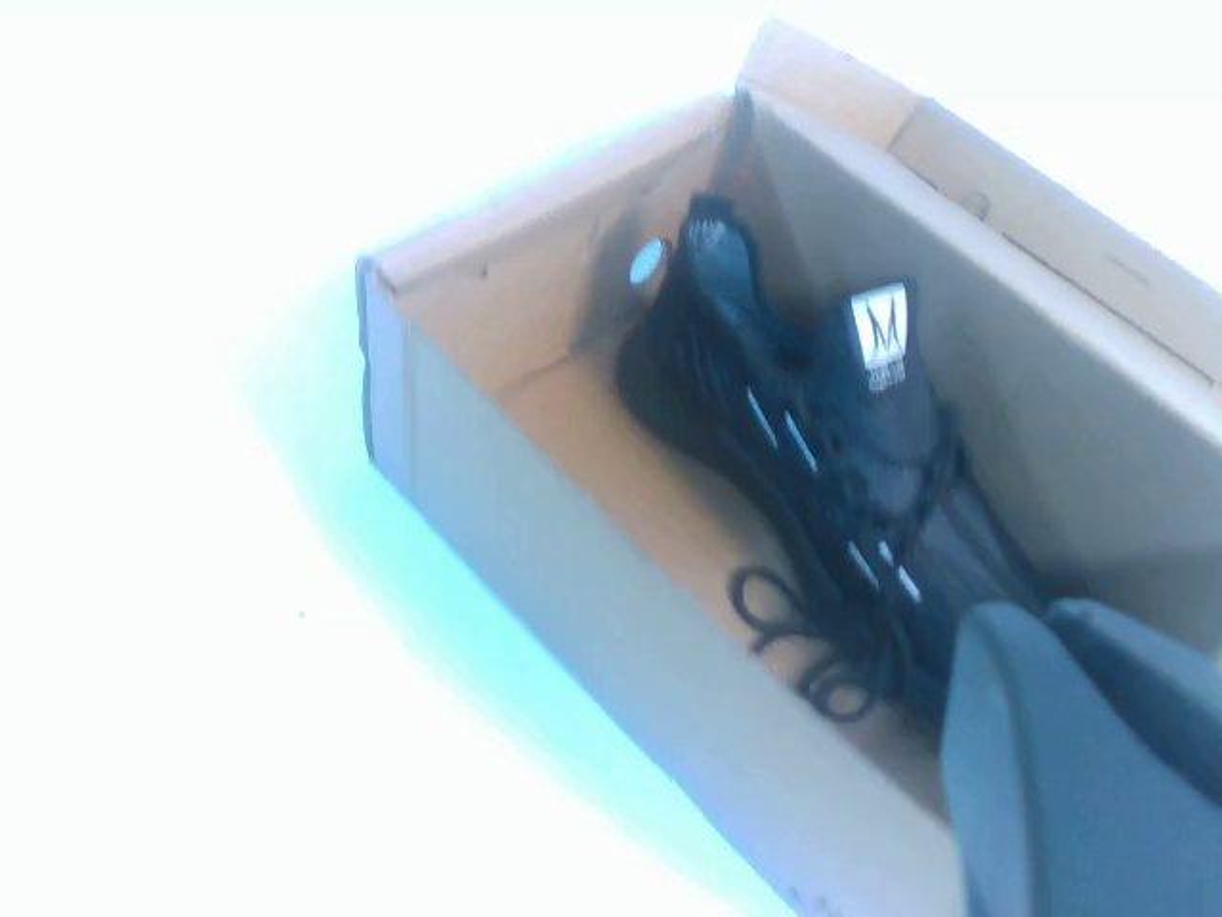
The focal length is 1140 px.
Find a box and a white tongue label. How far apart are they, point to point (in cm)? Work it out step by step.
Box: at (1072, 344), depth ≈ 47.8 cm
White tongue label: at (881, 310), depth ≈ 46.8 cm
Gap in the image plane ≈ 8.2 cm
Depth gap = 47.8 - 46.8 = 1.0 cm
Total distance = sqrt(gap in the image plane^2 + depth gap^2) = sqrt(8.2^2 + 1.0^2) = 8.3 cm
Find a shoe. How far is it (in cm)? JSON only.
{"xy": [821, 421], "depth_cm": 48.0}
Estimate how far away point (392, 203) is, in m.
0.65
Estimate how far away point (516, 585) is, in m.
0.48
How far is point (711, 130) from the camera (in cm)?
54.1
